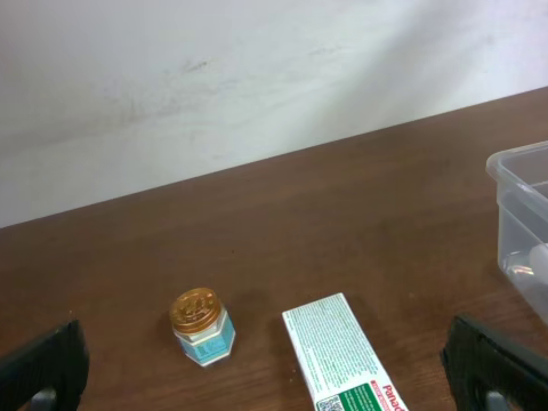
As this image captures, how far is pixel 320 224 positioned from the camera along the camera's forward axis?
0.429 meters

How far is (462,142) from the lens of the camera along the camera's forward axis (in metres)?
0.520

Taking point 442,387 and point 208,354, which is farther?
point 208,354

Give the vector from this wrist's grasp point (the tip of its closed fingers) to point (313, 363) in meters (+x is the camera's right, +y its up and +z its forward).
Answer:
(0.028, -0.069, 0.146)

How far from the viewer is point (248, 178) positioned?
0.579 meters

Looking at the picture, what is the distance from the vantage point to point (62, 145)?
22.63 inches

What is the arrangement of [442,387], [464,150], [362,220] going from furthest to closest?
1. [464,150]
2. [362,220]
3. [442,387]

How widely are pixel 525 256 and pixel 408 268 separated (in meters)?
0.093

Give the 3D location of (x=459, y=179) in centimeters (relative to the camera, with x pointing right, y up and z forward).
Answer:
(22.0, 3.0, 44.1)

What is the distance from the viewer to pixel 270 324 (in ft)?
1.047

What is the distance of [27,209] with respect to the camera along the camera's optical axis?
2.048 ft

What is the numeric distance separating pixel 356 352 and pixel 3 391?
0.213 meters

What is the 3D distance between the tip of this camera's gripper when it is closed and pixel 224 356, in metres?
0.225

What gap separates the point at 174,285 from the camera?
0.395 m

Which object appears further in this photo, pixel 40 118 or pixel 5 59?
pixel 40 118

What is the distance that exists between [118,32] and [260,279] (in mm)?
394

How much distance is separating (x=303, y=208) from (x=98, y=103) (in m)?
0.347

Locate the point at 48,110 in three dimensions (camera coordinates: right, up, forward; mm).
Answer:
(-337, 142, 546)

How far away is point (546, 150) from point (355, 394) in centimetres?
22.1

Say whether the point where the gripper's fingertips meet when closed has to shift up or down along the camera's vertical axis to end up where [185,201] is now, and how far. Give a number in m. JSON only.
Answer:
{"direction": "up", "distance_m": 0.040}

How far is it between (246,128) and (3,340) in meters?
0.416

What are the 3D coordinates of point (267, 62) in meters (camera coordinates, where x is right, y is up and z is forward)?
(-0.009, 0.211, 0.546)

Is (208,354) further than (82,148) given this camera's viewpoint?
No

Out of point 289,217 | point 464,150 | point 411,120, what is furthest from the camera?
point 411,120

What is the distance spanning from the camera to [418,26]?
21.46 inches

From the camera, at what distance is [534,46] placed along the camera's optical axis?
0.579m

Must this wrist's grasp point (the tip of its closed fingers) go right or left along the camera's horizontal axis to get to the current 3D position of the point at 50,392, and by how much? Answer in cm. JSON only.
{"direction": "left", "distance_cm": 4.7}
